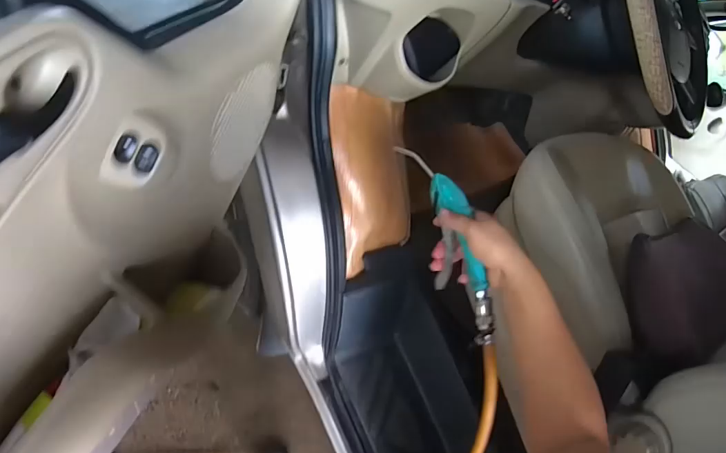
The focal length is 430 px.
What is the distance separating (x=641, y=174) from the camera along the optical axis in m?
0.76

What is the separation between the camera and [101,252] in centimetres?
39.6

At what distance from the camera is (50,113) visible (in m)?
0.27

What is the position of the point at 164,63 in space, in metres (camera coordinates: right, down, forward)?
(-0.221, -0.201, 0.435)

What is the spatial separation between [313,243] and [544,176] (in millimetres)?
464

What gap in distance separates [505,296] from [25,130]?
480 mm

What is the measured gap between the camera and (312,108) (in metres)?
0.76

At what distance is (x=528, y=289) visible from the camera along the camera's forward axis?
0.41 meters

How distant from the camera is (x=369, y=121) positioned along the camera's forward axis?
85.3cm

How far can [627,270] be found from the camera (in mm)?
577

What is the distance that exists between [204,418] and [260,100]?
1.04m

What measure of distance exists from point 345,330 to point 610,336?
606 millimetres

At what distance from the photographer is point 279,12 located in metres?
0.56

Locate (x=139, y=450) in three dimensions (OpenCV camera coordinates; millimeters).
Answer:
(-689, 704, 1068)

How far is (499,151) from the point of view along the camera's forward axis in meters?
1.20

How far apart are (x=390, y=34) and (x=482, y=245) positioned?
0.36 m

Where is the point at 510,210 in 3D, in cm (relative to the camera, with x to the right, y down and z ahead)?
(23.9, -3.0, 65.7)
